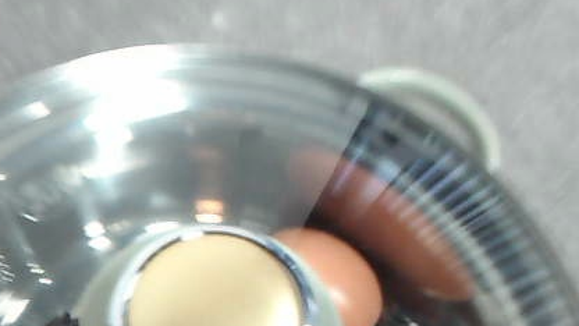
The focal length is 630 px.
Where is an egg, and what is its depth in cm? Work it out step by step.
Location: (341, 269)
Edge pixels: (306, 228), (373, 324)
Apparent size = √((373 − 306)² + (324 − 228)²) = 117 px
Actual size ≈ 5.0 cm
Depth = focal length × actual size / apparent size = 630 × 5.0 / 117 = 26.9 cm
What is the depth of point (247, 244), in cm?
15.0
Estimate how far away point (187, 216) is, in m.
0.275
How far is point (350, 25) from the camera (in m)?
0.444
